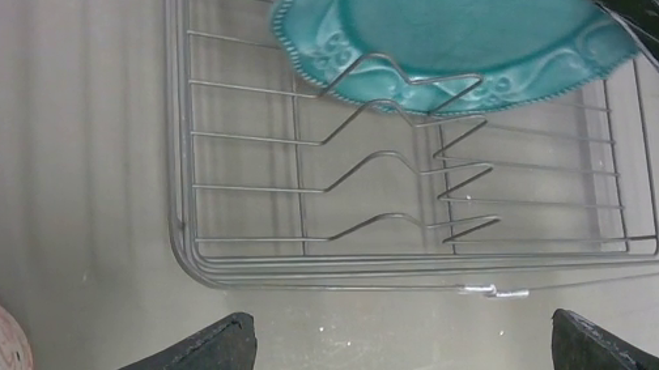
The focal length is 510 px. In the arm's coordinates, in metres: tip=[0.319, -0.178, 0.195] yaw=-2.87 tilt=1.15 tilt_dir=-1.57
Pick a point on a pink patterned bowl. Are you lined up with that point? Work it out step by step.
Pink patterned bowl: at (5, 369)
Going straight down, the gripper lands at: (249, 345)
Error right in the image ≈ -0.104 m
Error up in the image ≈ -0.013 m
Image right, in the arm's axes = (cos(yaw), sin(yaw)) = (cos(-2.87), sin(-2.87)) = (-0.963, -0.268)
Image up, in the arm's axes = (-sin(yaw), cos(yaw)) = (0.268, -0.963)
Move = error right · image right + error up · image up = -0.104 · (-0.963, -0.268) + (-0.013) · (0.268, -0.963) = (0.097, 0.040) m
New position = tip + move = (0.319, -0.178) + (0.097, 0.040) = (0.416, -0.138) m
Distance to move = √(0.097² + 0.040²) = 0.105 m
Lined up (within 0.02 m)? 0.105 ≥ 0.02, so no
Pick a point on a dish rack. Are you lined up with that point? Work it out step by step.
Dish rack: at (302, 188)
Going straight down, the gripper lands at: (249, 345)
Error right in the image ≈ 0.027 m
Error up in the image ≈ 0.100 m
Image right, in the arm's axes = (cos(yaw), sin(yaw)) = (cos(-2.87), sin(-2.87)) = (-0.963, -0.268)
Image up, in the arm's axes = (-sin(yaw), cos(yaw)) = (0.268, -0.963)
Move = error right · image right + error up · image up = 0.027 · (-0.963, -0.268) + 0.100 · (0.268, -0.963) = (0.001, -0.104) m
New position = tip + move = (0.319, -0.178) + (0.001, -0.104) = (0.320, -0.282) m
Distance to move = √(0.001² + (-0.104)²) = 0.104 m
Lined up (within 0.02 m)? 0.104 ≥ 0.02, so no
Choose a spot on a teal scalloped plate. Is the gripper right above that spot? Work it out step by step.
Teal scalloped plate: at (500, 12)
Going straight down, the gripper lands at: (249, 345)
Error right in the image ≈ 0.090 m
Error up in the image ≈ 0.172 m
Image right, in the arm's axes = (cos(yaw), sin(yaw)) = (cos(-2.87), sin(-2.87)) = (-0.963, -0.268)
Image up, in the arm's axes = (-sin(yaw), cos(yaw)) = (0.268, -0.963)
Move = error right · image right + error up · image up = 0.090 · (-0.963, -0.268) + 0.172 · (0.268, -0.963) = (-0.041, -0.190) m
New position = tip + move = (0.319, -0.178) + (-0.041, -0.190) = (0.278, -0.368) m
Distance to move = √((-0.041)² + (-0.190)²) = 0.194 m
Lined up (within 0.02 m)? 0.194 ≥ 0.02, so no
